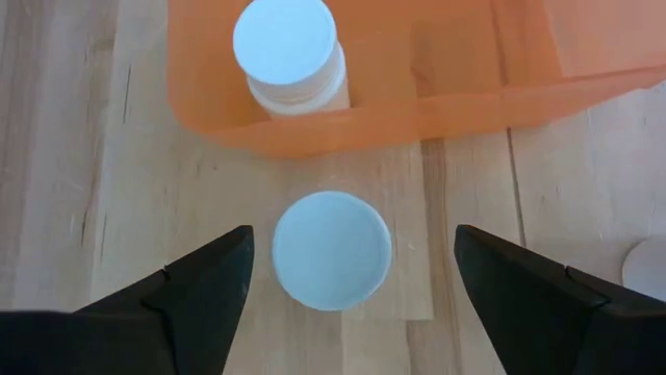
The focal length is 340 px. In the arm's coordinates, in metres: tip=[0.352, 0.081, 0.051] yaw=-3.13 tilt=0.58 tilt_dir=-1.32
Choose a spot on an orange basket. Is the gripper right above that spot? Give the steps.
Orange basket: at (470, 67)
Spot straight below the gripper: (363, 244)
Error right in the picture ≈ 0.054 m
Error up in the picture ≈ 0.095 m
Picture right, in the arm's axes = (cos(yaw), sin(yaw)) = (cos(-3.13), sin(-3.13)) = (-1.000, -0.012)
Picture up, in the arm's axes = (-sin(yaw), cos(yaw)) = (0.012, -1.000)
Move = error right * picture right + error up * picture up = 0.054 * (-1.000, -0.012) + 0.095 * (0.012, -1.000) = (-0.053, -0.096) m
New position = tip + move = (0.352, 0.081) + (-0.053, -0.096) = (0.299, -0.015) m
Distance to move = sqrt((-0.053)^2 + (-0.096)^2) = 0.110 m
Lined up (within 0.02 m)? 0.110 >= 0.02, so no
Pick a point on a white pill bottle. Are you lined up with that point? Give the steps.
White pill bottle: at (287, 48)
Spot straight below the gripper: (363, 244)
Error right in the picture ≈ -0.024 m
Error up in the picture ≈ 0.064 m
Picture right, in the arm's axes = (cos(yaw), sin(yaw)) = (cos(-3.13), sin(-3.13)) = (-1.000, -0.012)
Picture up, in the arm's axes = (-sin(yaw), cos(yaw)) = (0.012, -1.000)
Move = error right * picture right + error up * picture up = -0.024 * (-1.000, -0.012) + 0.064 * (0.012, -1.000) = (0.025, -0.064) m
New position = tip + move = (0.352, 0.081) + (0.025, -0.064) = (0.377, 0.017) m
Distance to move = sqrt(0.025^2 + (-0.064)^2) = 0.069 m
Lined up (within 0.02 m)? 0.069 >= 0.02, so no
